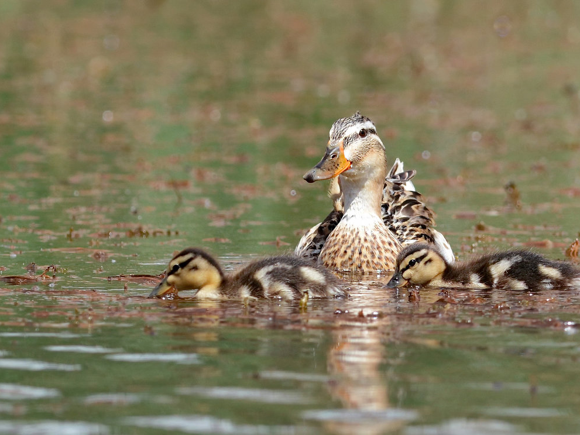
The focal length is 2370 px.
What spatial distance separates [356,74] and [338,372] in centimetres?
4148

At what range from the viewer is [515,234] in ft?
79.5

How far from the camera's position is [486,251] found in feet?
71.6

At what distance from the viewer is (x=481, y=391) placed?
472 inches

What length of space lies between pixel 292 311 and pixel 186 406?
16.0 feet

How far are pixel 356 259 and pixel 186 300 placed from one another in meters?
3.68

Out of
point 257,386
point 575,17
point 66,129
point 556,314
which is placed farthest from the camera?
point 575,17

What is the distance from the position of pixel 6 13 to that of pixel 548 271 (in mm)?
60138

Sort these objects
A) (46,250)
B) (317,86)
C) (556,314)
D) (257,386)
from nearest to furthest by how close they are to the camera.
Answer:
1. (257,386)
2. (556,314)
3. (46,250)
4. (317,86)

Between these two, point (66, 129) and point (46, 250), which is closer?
point (46, 250)

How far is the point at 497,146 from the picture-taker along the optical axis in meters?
36.1

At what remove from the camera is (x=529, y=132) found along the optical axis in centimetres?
3823

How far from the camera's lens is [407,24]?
7351 cm

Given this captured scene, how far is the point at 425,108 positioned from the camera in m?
43.7

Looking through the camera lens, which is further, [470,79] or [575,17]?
[575,17]

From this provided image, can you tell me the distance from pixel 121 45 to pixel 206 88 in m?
15.4

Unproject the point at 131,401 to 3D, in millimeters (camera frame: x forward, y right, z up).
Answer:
(11654, -781, -905)

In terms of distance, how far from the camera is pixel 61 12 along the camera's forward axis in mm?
78982

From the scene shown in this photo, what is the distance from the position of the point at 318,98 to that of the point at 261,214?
19.3 meters

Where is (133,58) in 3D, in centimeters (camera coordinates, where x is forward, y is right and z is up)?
(5734, -379, 384)

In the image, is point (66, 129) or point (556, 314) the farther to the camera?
point (66, 129)

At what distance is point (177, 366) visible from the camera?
1296 centimetres

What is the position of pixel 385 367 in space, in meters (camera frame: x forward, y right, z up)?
(12.86, 0.52, -0.82)
